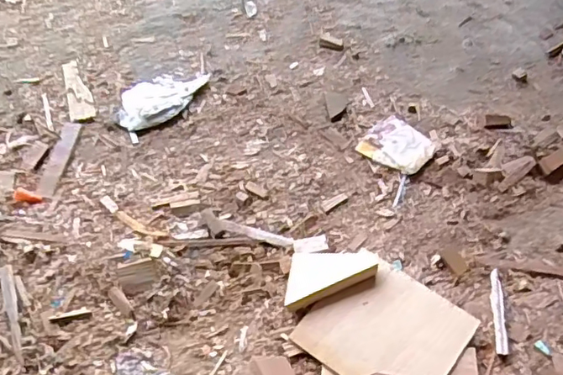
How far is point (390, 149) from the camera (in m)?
0.762
